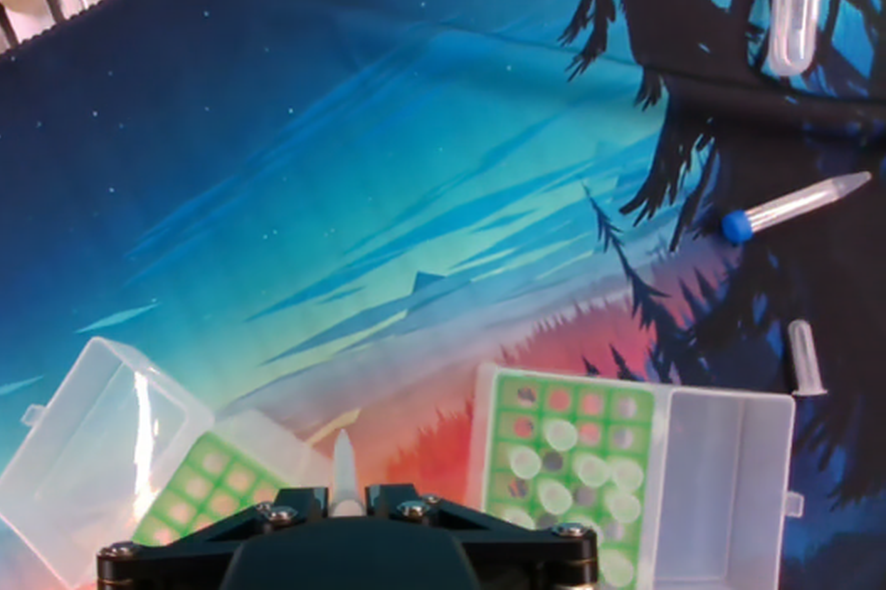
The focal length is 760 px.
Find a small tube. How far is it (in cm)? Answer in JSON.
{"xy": [802, 345], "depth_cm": 53.6}
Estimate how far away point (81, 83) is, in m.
0.579
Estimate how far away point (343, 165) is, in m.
0.565
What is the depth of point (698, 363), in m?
0.547
